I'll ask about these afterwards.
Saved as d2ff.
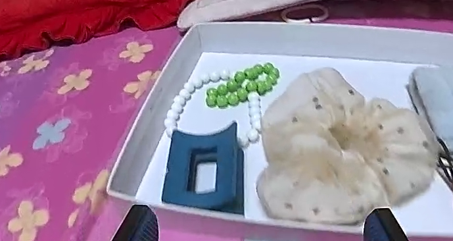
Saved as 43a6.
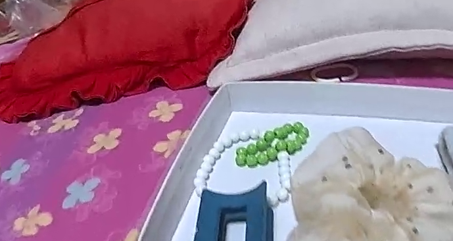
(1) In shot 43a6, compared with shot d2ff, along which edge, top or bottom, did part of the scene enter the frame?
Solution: top
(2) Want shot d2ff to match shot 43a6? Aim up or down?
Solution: up
